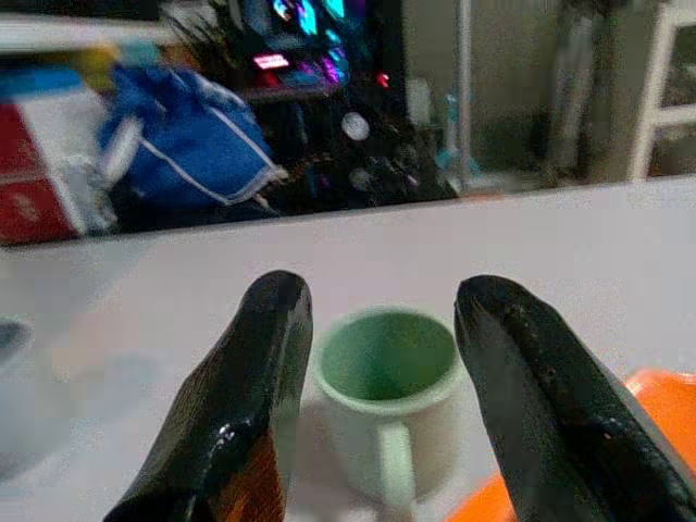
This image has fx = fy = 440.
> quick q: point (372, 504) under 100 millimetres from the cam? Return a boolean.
false
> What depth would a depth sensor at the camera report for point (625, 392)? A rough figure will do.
62 millimetres
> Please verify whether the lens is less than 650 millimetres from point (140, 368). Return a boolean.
true
